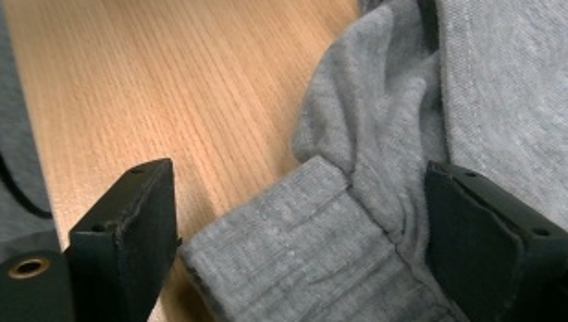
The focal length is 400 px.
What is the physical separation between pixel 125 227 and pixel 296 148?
0.06 metres

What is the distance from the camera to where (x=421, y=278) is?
8.7cm

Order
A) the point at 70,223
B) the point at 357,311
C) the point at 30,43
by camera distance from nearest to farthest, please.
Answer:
the point at 357,311 → the point at 70,223 → the point at 30,43

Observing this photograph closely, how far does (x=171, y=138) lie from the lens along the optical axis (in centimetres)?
11.9

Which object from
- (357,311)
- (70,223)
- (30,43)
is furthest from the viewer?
(30,43)

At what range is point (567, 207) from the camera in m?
0.10

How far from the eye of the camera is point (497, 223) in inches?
2.75

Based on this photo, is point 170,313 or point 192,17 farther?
point 192,17

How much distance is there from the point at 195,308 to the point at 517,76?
104mm

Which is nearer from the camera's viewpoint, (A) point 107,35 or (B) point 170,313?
(B) point 170,313

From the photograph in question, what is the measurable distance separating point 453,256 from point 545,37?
2.85 inches

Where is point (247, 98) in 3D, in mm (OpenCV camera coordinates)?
(-12, -20, 126)

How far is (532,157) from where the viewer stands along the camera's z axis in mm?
104

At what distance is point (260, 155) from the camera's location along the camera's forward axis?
0.12m

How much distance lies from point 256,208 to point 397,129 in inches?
1.54

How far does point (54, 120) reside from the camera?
122 millimetres

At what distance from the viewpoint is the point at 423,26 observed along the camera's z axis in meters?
0.11

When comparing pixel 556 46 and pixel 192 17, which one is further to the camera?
pixel 192 17

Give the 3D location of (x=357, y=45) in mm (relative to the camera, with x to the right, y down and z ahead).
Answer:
(18, -29, 101)

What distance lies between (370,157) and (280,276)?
0.03 m

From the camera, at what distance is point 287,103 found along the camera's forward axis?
125 millimetres

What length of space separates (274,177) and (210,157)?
0.02 metres

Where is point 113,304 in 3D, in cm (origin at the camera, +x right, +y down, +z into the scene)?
(-2.7, 2.3, 6.1)
